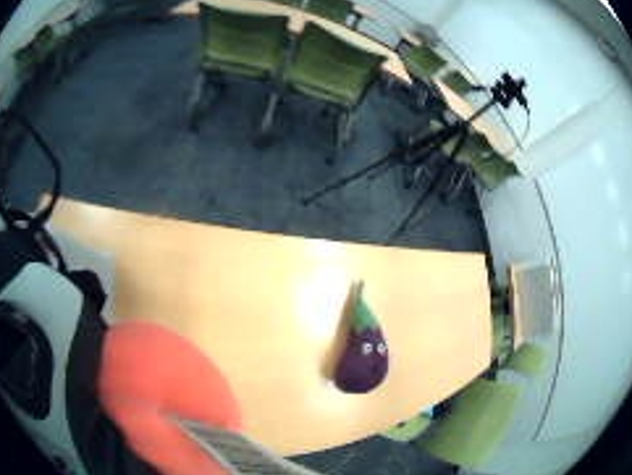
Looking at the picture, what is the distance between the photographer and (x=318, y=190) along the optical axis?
1343 mm

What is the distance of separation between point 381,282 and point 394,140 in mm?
2015

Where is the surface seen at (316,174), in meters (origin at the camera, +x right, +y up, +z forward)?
(0.001, 0.451, 1.379)

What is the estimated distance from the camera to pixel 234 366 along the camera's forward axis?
0.280m

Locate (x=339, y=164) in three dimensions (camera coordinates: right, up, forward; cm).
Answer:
(18.7, 57.8, 149.7)

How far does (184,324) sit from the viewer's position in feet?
0.886

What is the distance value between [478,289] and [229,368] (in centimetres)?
81.9

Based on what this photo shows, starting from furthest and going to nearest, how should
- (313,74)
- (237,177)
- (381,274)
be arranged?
(237,177), (313,74), (381,274)

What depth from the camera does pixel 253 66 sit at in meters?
0.800

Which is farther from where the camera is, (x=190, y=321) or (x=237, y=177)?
(x=237, y=177)

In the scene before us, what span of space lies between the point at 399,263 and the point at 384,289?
0.086 m

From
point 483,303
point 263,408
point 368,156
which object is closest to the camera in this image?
point 263,408

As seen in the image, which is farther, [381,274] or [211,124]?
[211,124]

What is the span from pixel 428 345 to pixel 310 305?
0.356 m

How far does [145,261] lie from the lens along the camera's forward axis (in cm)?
27.1

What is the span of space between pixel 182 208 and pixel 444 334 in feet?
4.310

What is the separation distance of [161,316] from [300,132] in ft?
5.094

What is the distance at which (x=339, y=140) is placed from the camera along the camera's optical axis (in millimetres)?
1371

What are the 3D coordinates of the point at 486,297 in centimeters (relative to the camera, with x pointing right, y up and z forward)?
(67.8, -23.6, 60.8)

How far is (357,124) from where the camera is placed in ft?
5.841

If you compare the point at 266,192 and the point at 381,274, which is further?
the point at 266,192

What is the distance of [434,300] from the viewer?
486 millimetres

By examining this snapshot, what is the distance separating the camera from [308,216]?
124.9 cm
